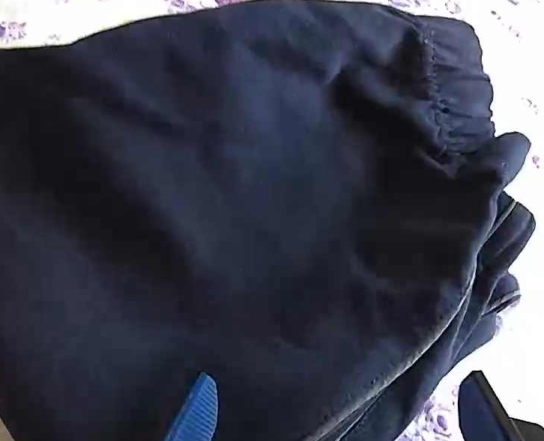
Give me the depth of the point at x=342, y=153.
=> Somewhere near 0.207 m.
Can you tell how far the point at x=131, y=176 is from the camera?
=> Estimated at 0.172 m.
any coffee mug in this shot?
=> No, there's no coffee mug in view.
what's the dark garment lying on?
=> A white surface with a purple floral print
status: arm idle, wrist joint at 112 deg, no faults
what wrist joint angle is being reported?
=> 112 deg
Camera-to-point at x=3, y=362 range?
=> 0.142 m.
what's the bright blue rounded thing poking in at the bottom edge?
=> A gripper fingertip
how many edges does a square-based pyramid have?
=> A square-based pyramid has eight edges.
